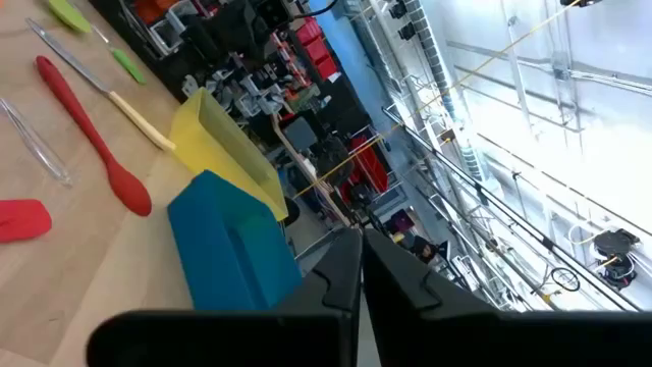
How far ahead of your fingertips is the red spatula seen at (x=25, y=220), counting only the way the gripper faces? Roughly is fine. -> 121 mm
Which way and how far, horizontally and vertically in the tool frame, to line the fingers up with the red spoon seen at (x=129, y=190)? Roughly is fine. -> 233 mm left, 79 mm down
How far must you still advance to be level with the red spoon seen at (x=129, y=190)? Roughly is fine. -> 245 mm
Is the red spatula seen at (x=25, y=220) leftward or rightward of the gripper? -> Left
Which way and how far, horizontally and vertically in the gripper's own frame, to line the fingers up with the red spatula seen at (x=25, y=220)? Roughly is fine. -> 235 mm left, 55 mm down
